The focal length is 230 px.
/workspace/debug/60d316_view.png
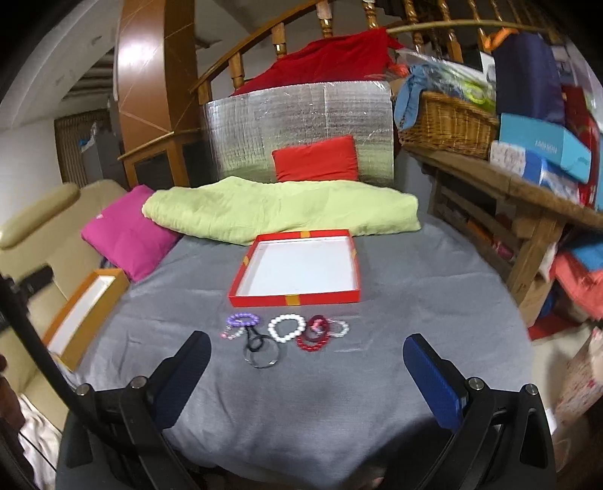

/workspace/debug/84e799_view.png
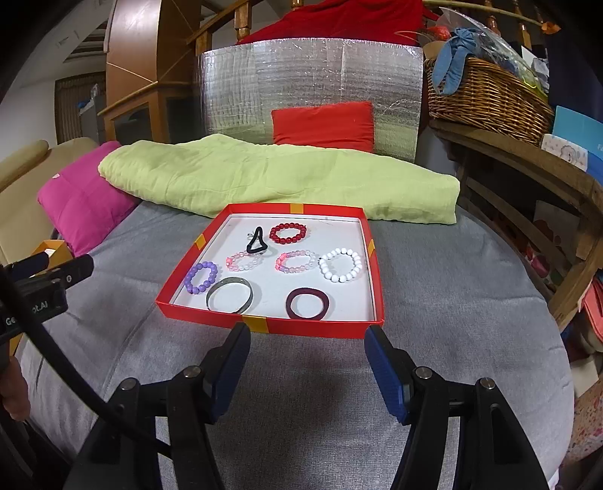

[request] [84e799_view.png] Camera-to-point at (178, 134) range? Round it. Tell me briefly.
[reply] I'd estimate 82 centimetres.
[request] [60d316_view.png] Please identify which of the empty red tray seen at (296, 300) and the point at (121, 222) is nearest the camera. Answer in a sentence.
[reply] It looks like the empty red tray seen at (296, 300) is nearer.
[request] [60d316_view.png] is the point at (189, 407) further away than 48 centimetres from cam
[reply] No
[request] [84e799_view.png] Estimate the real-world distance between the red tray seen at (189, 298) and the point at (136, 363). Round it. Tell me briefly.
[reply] Straight line: 12 centimetres.
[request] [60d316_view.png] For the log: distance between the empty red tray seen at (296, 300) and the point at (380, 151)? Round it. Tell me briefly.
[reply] Approximately 95 centimetres.
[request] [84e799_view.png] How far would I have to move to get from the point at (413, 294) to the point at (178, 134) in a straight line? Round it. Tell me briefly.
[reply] Best guess: 111 centimetres.
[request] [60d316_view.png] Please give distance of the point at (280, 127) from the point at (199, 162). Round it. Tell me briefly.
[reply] About 49 centimetres, straight-line.
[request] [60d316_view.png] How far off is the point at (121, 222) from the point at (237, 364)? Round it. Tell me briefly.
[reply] Somewhere around 69 centimetres.
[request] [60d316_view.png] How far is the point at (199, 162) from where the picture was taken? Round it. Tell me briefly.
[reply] About 110 centimetres.
